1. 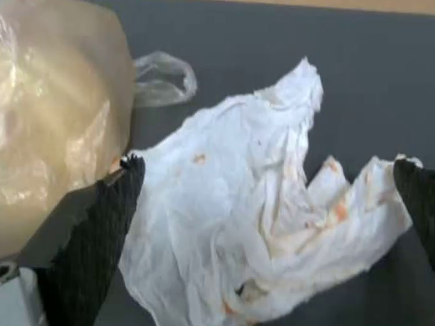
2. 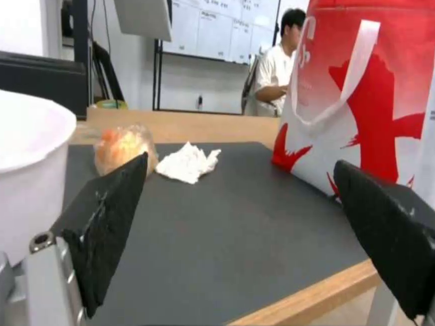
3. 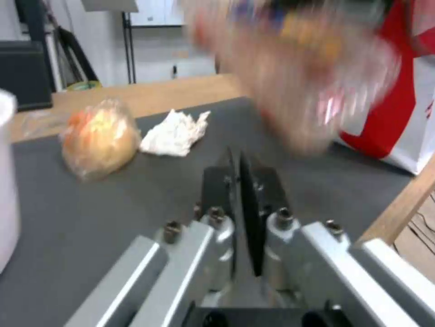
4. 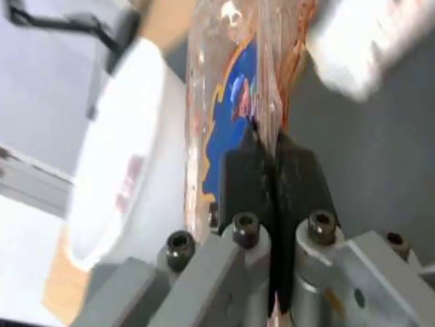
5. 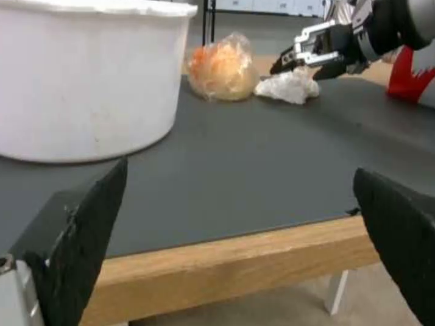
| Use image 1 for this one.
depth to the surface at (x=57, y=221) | 8.8 cm |
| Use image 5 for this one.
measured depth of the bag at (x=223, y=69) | 39.6 cm |
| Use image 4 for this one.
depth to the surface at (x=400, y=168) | 25.8 cm |
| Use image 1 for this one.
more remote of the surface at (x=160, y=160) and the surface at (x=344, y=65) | the surface at (x=344, y=65) |
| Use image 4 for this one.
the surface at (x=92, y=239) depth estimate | 47.4 cm |
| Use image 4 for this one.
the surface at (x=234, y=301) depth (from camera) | 8.3 cm |
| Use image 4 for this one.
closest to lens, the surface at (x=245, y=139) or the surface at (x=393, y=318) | the surface at (x=393, y=318) |
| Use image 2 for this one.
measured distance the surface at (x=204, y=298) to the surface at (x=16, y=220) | 18.0 cm |
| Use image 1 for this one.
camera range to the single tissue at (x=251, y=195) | 11.5 cm |
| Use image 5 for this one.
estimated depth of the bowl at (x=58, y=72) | 19.5 cm |
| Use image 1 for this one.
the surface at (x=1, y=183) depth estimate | 12.4 cm |
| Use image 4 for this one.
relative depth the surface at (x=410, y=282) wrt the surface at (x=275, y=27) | -5.9 cm |
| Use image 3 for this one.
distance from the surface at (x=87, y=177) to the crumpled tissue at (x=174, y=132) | 14.0 cm |
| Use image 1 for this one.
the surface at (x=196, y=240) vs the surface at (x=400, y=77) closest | the surface at (x=196, y=240) |
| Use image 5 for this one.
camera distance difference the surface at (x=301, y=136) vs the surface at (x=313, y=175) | 7.2 cm |
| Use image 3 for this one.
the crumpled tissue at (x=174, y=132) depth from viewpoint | 36.3 cm |
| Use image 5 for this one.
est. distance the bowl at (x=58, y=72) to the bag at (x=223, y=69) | 23.5 cm |
